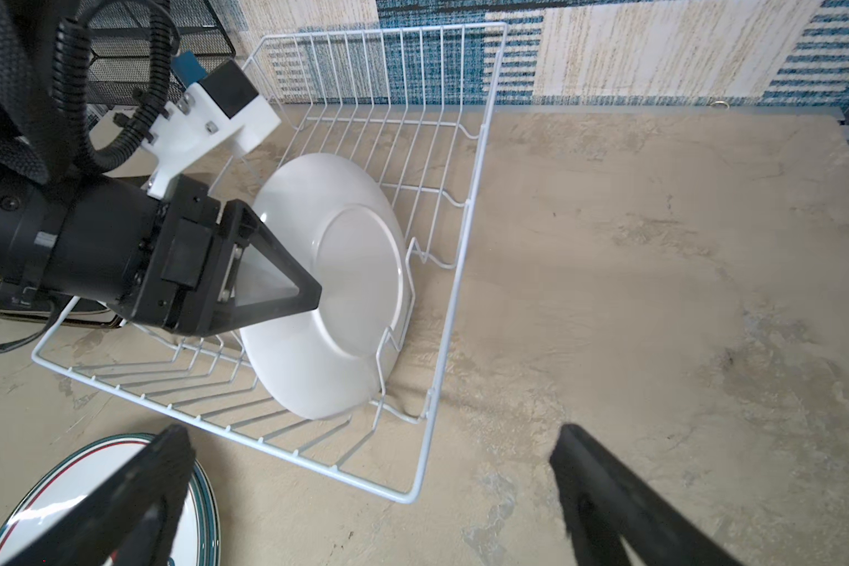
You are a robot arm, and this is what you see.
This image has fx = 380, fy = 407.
Prompt: How far ahead along the tool axis is the tine-propped plate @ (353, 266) from the TCP? Tell me briefly.
Response: Still 18.8 cm.

Prompt: In which direction and by how much should the end effector translate sideways to align with the tine-propped plate? Tell me briefly.
Response: From here, 1.2 cm left.

